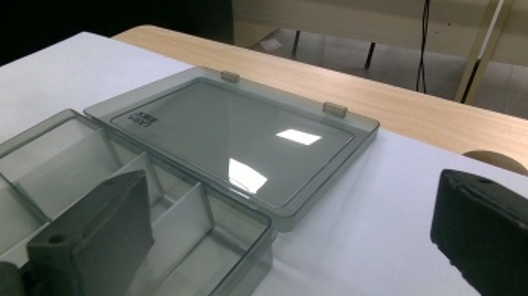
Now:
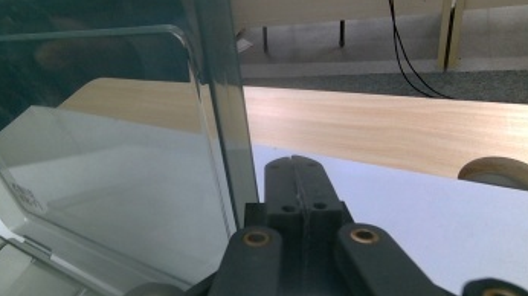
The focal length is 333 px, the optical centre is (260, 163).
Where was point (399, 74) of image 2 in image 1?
hidden
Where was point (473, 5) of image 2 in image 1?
[499, 59]
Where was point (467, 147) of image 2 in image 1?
[470, 140]
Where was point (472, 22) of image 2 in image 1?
[494, 76]
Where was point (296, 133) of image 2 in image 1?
hidden
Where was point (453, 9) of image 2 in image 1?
[479, 61]
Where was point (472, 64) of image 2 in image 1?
hidden
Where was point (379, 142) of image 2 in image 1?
[395, 123]
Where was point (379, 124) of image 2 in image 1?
[398, 110]
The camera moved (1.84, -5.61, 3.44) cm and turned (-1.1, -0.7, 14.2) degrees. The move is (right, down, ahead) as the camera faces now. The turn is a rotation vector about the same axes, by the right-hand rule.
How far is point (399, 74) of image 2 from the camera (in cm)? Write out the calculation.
Match in image 1: hidden, so can't triangulate
Depth by eye ≈ 139.3 cm
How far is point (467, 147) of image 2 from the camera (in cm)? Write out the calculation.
Match in image 1: (470, 140)
Lens distortion: small
With the camera's turn undone = (470, 140) rotated by (1.1, 0.7, -14.2) degrees = (463, 82)
Parallax in y = 82 − 147 = -65 px
Pixels from centre = 82 − 163 = -81 px
Depth = (focal length × move down − pixels from centre × move ahead) ÷ parallax = (333 × (-5.61) − (-81) × 3.44) ÷ (-65) = (-1868.13 − (-278.64)) ÷ (-65) = -1589.49 ÷ (-65) = 24.5 cm
